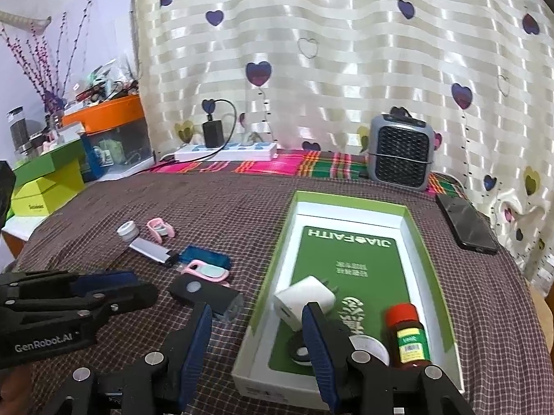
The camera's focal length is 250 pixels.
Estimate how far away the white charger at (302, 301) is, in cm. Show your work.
True size ≈ 4.5 cm
Edges: (279, 317), (326, 286)
Size in pixels = √((326 − 279)² + (317 − 286)²) = 56 px
Distance from the camera = focal length × true size / size in pixels = 250 × 4.5 / 56 = 20.1 cm
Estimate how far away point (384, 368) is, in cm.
6.7
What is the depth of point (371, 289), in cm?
21.7
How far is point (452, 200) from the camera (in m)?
0.342
